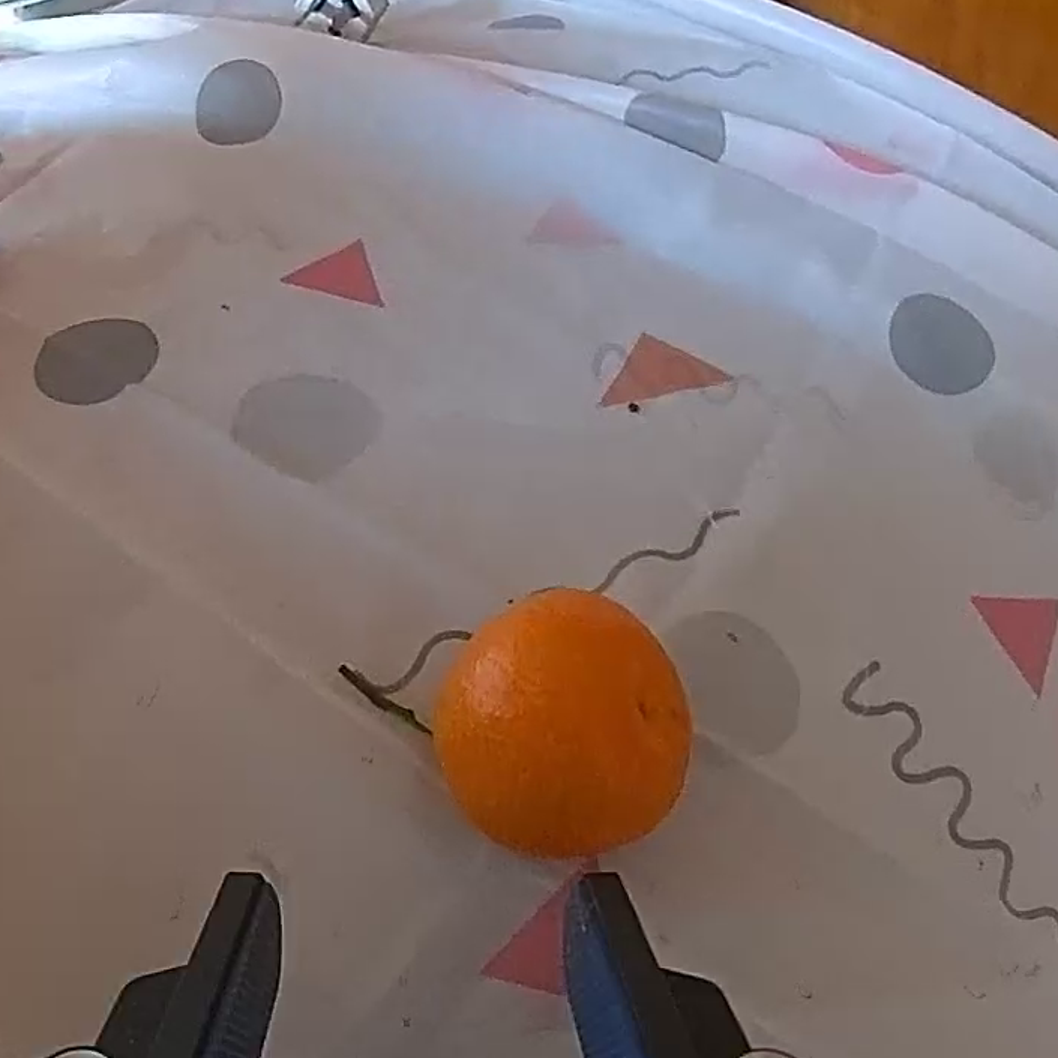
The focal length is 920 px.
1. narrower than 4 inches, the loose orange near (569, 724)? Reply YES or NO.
YES.
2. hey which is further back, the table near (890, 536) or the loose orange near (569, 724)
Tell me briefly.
The table, by depth.
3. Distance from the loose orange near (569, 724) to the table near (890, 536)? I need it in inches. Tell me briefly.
4.2 inches or so.
